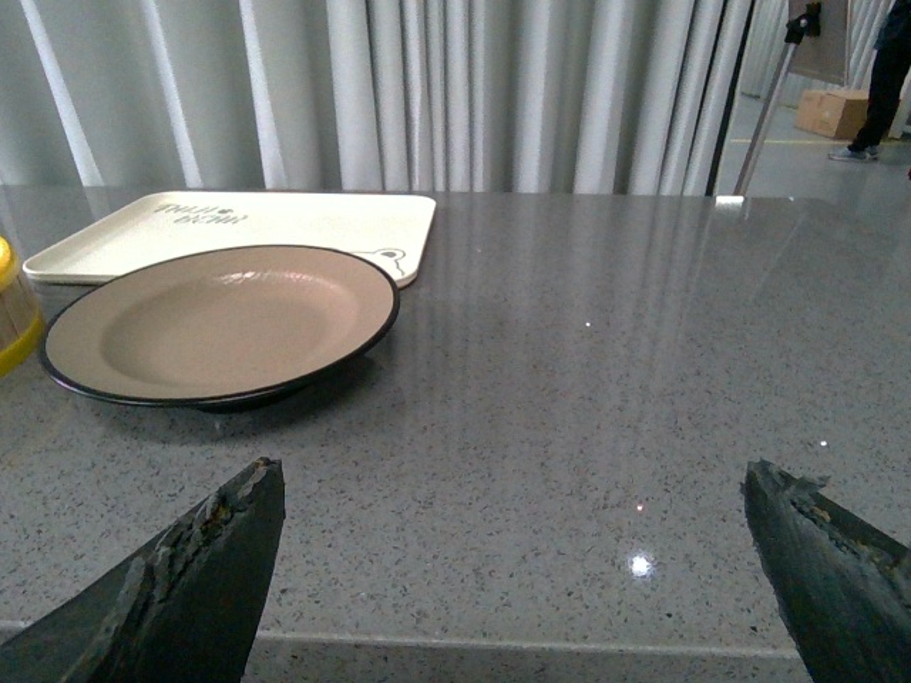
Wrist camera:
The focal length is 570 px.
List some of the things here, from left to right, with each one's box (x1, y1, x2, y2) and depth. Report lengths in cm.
yellow cup: [0, 238, 44, 377]; 41.8 cm
gray curtain: [0, 0, 750, 195]; 74.5 cm
white tray: [23, 191, 436, 287]; 64.3 cm
beige plate: [41, 246, 399, 407]; 42.2 cm

